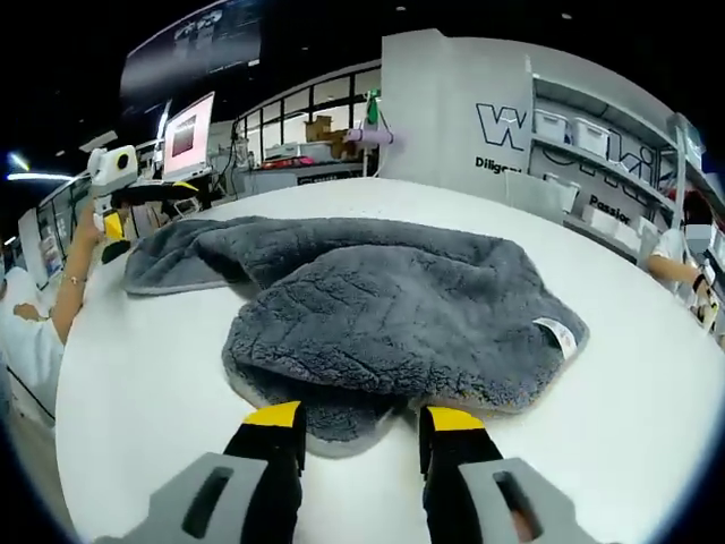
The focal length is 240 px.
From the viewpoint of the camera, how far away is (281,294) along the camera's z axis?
142mm

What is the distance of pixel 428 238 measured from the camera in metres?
0.224

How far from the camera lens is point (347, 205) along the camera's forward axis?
1.737 feet

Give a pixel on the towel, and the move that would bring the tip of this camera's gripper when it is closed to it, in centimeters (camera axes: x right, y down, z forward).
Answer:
(385, 306), offset (0.2, -4.6, 1.3)

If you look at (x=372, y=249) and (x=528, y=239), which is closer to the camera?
(x=372, y=249)

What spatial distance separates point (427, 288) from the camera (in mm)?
164

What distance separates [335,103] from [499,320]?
4259mm

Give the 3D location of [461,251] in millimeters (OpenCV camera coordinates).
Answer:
(101, -40, 229)

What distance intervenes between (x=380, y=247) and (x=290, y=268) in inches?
3.15

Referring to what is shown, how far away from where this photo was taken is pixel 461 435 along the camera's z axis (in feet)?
0.240

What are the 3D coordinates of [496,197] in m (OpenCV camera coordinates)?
(1.337, -0.927, 1.991)

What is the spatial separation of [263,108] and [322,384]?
6.181 m

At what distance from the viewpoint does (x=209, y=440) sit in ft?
0.310

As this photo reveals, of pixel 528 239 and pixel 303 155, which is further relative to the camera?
pixel 303 155

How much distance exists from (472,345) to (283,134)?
534.5cm

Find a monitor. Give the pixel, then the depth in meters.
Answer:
[187, 134], 0.461 meters

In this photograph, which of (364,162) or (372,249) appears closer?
(372,249)

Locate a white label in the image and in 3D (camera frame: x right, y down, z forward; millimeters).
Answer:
(559, 336), at (163, 38, 146)

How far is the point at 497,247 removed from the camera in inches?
9.47

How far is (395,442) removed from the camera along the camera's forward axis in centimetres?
10.7
